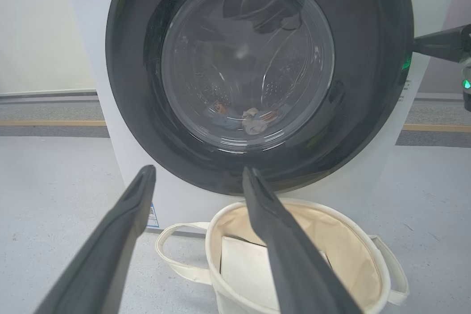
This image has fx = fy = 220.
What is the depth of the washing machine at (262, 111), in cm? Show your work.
True span ≈ 57.4 cm
Edge pixels: (102, 111), (408, 111)
Span in the image = 408 − 102 = 306 px
Depth = focal length × true span / span in the image = 220 × 57.4 / 306 = 41.3 cm
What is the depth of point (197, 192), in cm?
54.6
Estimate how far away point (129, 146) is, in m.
0.50
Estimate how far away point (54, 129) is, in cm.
141.8
